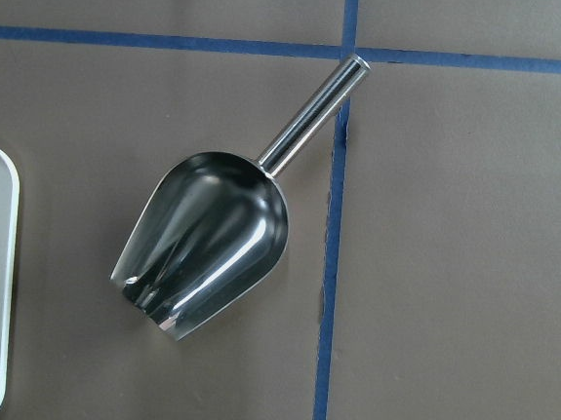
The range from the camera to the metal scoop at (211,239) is 0.320 m.
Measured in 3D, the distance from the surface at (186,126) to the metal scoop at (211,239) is 0.092 m.
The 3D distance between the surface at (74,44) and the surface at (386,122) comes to 0.247 m.
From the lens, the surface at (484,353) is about 0.338 m away.
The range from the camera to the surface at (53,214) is 0.352 m.
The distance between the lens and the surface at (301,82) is 0.341 m.
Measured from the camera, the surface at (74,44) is 0.350 m away.
